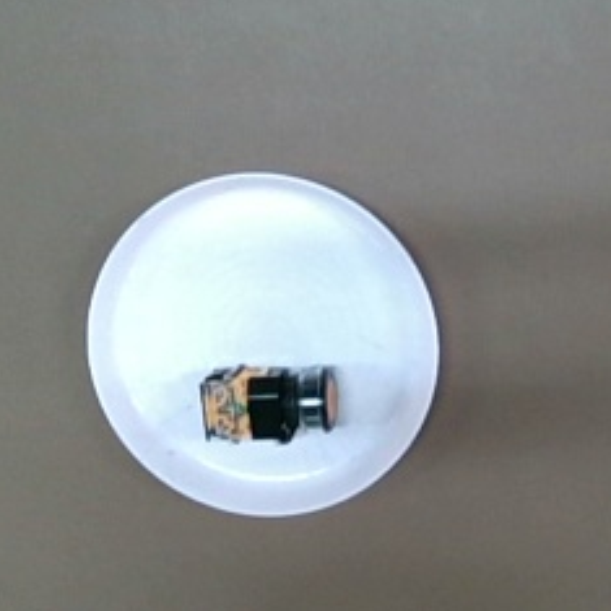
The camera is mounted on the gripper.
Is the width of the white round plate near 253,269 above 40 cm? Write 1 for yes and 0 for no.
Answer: 0
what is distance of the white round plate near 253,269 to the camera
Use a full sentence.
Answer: From where the picture was taken, the white round plate near 253,269 is about 0.529 m away.
